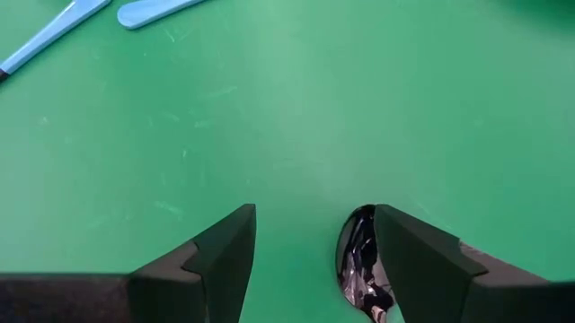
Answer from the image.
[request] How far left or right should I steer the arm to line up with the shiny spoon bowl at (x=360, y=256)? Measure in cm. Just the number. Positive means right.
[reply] 2.8
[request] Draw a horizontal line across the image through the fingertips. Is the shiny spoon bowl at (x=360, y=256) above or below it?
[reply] below
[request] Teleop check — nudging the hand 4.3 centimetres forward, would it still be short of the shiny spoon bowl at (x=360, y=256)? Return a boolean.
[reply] false
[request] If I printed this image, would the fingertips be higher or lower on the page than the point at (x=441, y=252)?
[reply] higher
